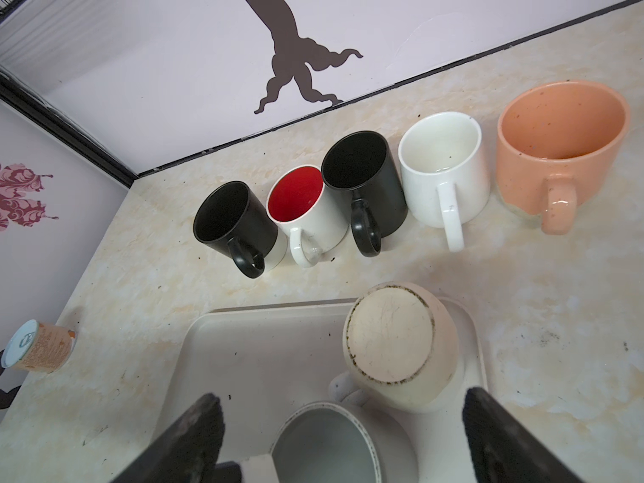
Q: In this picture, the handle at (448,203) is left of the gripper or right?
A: Right
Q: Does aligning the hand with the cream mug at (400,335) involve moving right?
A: Yes
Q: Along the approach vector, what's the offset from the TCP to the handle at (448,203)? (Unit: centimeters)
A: 18.9 cm
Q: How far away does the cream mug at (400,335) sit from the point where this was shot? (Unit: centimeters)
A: 20.4 cm
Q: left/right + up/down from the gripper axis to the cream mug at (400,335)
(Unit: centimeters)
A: Right by 4.4 cm; down by 6.0 cm
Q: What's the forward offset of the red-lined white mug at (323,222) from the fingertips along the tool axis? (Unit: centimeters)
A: 25.6 cm
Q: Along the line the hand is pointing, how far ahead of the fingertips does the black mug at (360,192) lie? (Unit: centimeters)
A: 22.5 cm
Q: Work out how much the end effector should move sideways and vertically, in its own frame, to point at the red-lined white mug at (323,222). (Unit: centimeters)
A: Left by 1.7 cm; down by 4.7 cm
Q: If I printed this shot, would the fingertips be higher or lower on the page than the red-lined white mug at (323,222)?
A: Lower
